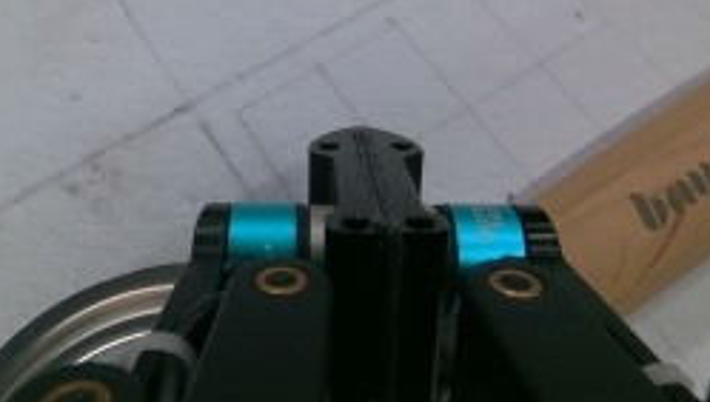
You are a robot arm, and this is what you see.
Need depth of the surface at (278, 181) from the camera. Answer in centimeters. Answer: 11.9 centimeters
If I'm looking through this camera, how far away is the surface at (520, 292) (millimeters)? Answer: 70 millimeters
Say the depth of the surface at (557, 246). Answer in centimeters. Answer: 8.2 centimeters
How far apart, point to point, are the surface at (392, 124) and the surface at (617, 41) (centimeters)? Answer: 5.5 centimeters
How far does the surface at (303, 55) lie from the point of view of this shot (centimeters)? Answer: 12.9 centimeters
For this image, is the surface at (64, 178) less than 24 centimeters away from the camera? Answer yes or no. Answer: Yes
